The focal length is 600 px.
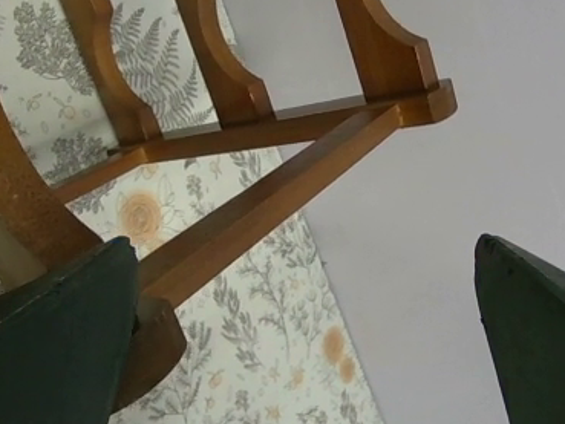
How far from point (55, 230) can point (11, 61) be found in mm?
301

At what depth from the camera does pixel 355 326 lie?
683mm

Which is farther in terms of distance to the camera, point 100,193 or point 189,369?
point 189,369

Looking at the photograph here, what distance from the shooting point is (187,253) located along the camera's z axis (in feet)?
0.63

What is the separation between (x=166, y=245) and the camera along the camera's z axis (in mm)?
204

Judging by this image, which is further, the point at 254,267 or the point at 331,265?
the point at 331,265

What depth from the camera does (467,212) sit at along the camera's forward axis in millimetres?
520

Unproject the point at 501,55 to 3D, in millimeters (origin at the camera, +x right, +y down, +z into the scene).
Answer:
(163, -116, 433)

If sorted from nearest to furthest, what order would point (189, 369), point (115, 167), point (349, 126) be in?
1. point (349, 126)
2. point (115, 167)
3. point (189, 369)

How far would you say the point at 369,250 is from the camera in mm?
612

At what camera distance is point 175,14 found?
513 millimetres

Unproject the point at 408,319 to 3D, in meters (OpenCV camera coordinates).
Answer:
(0.132, 0.112, 0.630)

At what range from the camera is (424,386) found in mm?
670

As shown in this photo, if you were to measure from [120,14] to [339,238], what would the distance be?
306mm

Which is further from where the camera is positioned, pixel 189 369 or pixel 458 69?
pixel 189 369

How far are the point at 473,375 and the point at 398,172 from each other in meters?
0.24

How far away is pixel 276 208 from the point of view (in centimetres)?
22.1

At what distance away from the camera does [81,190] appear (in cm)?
39.4

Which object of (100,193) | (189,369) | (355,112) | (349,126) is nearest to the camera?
(349,126)

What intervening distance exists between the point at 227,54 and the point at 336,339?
0.40 meters

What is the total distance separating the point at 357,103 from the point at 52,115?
22.9 centimetres

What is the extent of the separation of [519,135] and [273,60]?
0.768 ft

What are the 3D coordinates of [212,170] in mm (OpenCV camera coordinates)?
(-63, -37, 540)
